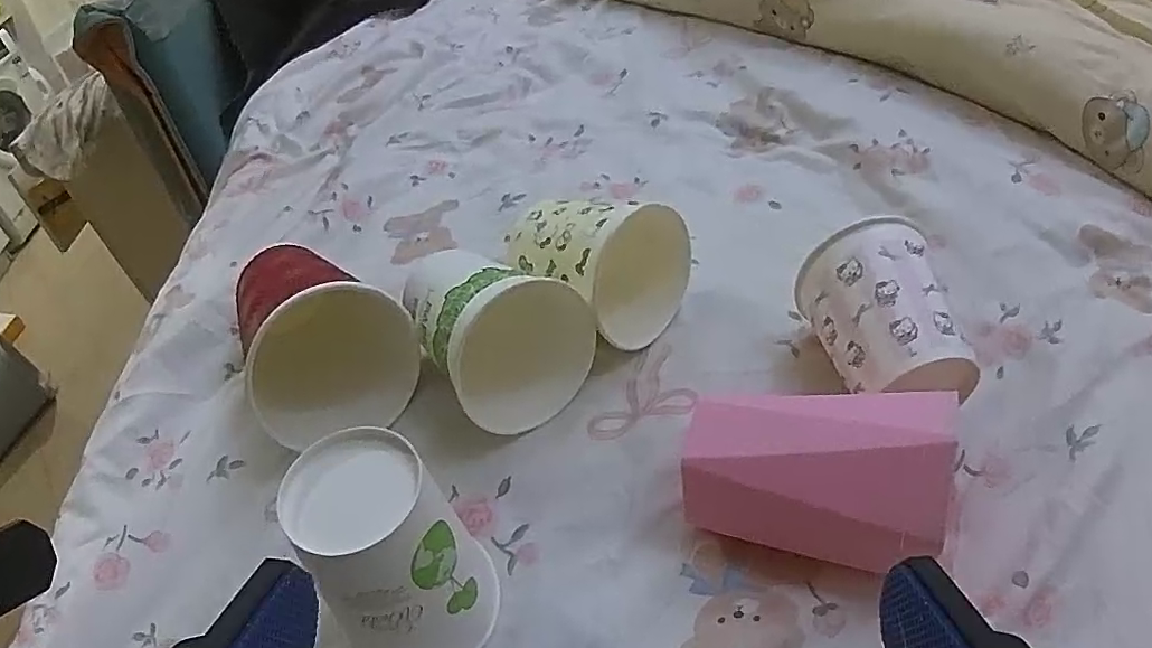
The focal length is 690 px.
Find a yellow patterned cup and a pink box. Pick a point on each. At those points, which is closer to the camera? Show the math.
Yellow patterned cup: pixel (628, 257), depth ≈ 31.6 cm
Pink box: pixel (839, 480), depth ≈ 21.6 cm
Comparison: 21.6 < 31.6
Answer: pink box
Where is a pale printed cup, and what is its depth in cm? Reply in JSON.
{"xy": [870, 298], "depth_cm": 26.0}
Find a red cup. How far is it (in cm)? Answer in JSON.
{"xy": [274, 273], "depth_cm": 32.4}
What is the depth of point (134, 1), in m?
0.467
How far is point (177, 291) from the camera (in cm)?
43.1
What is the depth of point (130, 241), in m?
0.883
